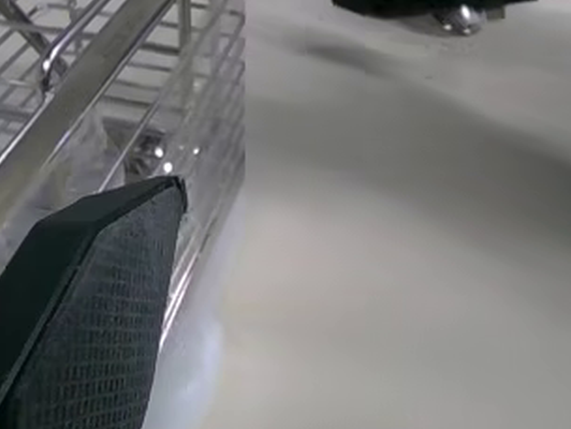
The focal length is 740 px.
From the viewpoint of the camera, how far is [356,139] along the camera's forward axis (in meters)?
0.357

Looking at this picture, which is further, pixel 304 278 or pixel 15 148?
pixel 304 278

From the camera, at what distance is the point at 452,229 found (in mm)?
314

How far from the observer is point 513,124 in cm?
37.1

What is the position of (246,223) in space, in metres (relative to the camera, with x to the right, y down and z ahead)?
(-0.016, 0.004, 0.313)

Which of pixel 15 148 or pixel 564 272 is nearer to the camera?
pixel 15 148

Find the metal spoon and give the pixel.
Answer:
(461, 21)

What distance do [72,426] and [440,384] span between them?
203mm

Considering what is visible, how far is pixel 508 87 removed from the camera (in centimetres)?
39.7

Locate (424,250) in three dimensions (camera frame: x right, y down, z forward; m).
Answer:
(0.057, 0.015, 0.305)

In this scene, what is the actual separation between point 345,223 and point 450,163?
0.219 feet

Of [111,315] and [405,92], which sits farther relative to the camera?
[405,92]

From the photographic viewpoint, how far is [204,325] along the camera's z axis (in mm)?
273

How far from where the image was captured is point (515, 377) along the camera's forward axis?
0.260 meters

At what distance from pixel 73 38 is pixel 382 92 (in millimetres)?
260

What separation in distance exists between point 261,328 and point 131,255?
0.190m

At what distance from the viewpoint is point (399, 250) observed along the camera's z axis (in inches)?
11.99

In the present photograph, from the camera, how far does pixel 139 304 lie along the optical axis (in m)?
0.090
